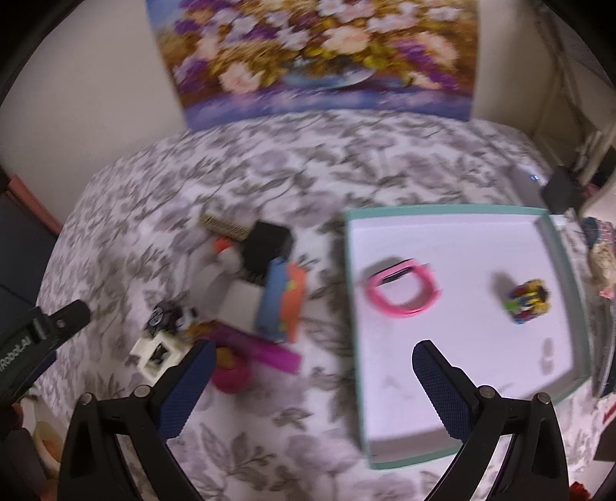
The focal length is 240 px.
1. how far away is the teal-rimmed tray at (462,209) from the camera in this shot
From where the picture was taken, the teal-rimmed tray at (462,209) is about 21.8 cm away.
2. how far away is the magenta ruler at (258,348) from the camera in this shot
From where the picture was taken, the magenta ruler at (258,348) is about 19.3 cm away.
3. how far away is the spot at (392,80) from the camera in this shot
From where the picture was taken, the spot at (392,80) is about 30.1 cm away.
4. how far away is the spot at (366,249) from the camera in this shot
From where the picture was taken, the spot at (366,249) is about 23.7 cm away.
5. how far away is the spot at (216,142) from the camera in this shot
From where the picture was taken, the spot at (216,142) is about 38.2 cm away.
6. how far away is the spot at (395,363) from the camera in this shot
From where the picture was taken, the spot at (395,363) is about 18.7 cm away.
